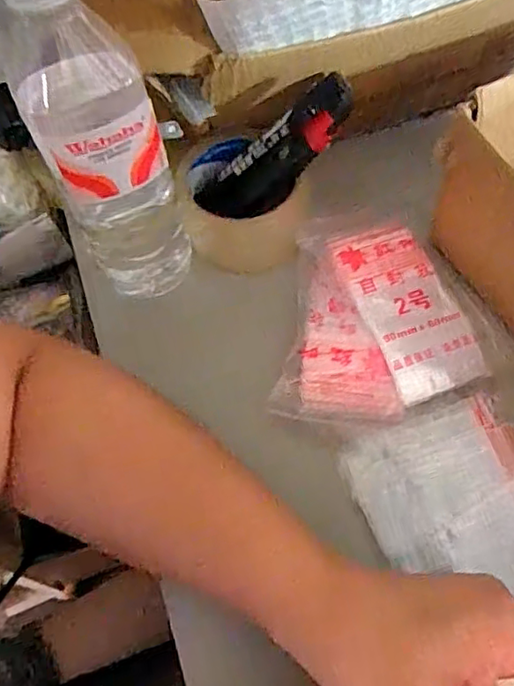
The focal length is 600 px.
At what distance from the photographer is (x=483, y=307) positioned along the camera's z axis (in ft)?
1.266

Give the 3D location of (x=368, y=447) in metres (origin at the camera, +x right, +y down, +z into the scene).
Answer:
(0.068, 0.057, 0.355)

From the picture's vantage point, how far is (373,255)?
0.393 metres

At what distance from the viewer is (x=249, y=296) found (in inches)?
15.81

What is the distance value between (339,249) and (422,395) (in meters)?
0.110

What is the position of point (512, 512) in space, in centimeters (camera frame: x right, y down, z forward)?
(14.3, 9.0, 33.1)

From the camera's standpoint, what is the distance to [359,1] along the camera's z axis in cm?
33.4

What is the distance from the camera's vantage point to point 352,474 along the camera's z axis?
13.87 inches

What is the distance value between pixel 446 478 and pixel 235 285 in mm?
181

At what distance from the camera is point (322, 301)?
382mm

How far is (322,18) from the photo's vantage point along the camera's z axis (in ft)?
1.116

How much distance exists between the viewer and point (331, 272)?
1.280 feet

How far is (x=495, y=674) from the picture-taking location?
230 mm

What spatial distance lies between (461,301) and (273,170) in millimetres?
153

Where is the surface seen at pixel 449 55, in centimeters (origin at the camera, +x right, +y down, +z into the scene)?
(14.7, -22.0, 41.6)
